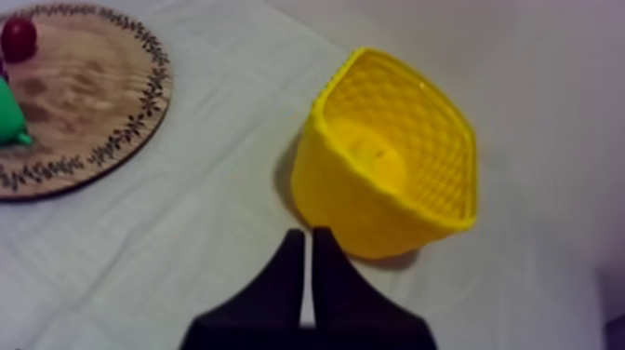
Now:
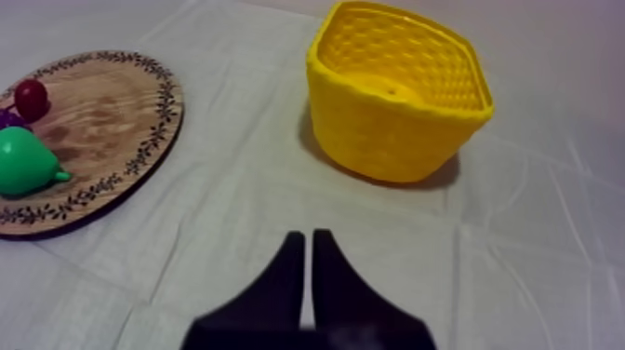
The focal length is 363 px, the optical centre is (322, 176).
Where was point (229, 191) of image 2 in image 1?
[187, 214]
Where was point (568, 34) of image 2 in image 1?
[569, 145]
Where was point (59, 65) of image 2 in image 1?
[60, 8]
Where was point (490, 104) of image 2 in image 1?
[473, 214]
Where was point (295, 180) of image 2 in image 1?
[256, 222]
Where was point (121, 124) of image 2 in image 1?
[100, 100]
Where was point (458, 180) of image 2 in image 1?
[412, 267]
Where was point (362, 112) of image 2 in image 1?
[346, 185]
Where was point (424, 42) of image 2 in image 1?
[430, 115]
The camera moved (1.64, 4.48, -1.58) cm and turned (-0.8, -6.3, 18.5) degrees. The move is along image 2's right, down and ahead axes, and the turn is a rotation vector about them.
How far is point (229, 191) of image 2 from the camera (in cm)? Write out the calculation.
Same point in image 1: (187, 214)
Lens distortion: too large to triangulate
Estimated depth ≈ 32.0 cm
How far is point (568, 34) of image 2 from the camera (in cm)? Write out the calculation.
Same point in image 1: (569, 145)
Lens distortion: too large to triangulate
Estimated depth ≈ 50.8 cm
